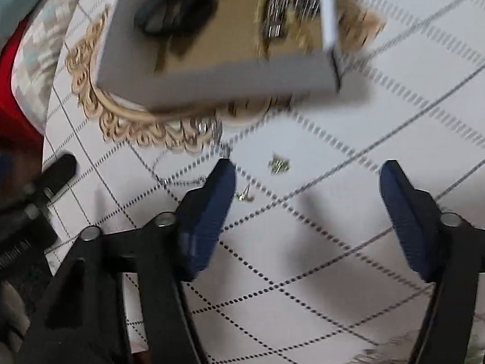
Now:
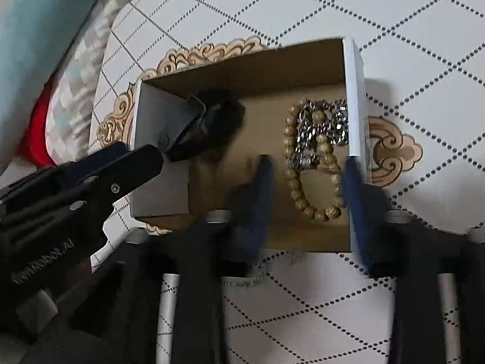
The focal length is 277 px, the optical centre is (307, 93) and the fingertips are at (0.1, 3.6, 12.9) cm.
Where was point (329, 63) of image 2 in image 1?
out of view
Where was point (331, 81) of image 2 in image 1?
out of view
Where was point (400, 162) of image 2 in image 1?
[365, 30]
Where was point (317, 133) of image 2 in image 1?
[286, 7]
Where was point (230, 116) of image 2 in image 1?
[203, 9]
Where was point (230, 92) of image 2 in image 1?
out of view
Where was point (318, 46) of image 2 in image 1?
out of view
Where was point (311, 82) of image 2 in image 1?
out of view
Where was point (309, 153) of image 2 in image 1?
[278, 22]
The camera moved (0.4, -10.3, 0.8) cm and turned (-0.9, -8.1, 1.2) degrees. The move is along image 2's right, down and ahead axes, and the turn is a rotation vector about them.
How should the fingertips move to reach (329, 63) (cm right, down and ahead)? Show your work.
Match in image 1: out of view, so can't triangulate
Depth by eye: about 18.6 cm
Right of the camera = (x - centre x) * depth / focal length = (329 - 307) * 18.6 / 277 = 1.5 cm
Down from the camera = (y - centre y) * depth / focal length = (63 - 93) * 18.6 / 277 = -2.0 cm
From the fingertips = (right, down, depth) - fingertips = (1.5, -2.0, 18.6) - (0.1, 3.6, 12.9) = (1.4, -5.6, 5.7) cm
Is that point where the fingertips would close? no
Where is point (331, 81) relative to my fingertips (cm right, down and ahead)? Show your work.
Match in image 1: out of view, so can't triangulate
Depth by eye: about 21.7 cm
Right of the camera = (x - centre x) * depth / focal length = (331 - 307) * 21.7 / 277 = 1.9 cm
Down from the camera = (y - centre y) * depth / focal length = (81 - 93) * 21.7 / 277 = -0.9 cm
From the fingertips = (right, down, depth) - fingertips = (1.9, -0.9, 21.7) - (0.1, 3.6, 12.9) = (1.8, -4.5, 8.8) cm
Is that point where the fingertips would close? no
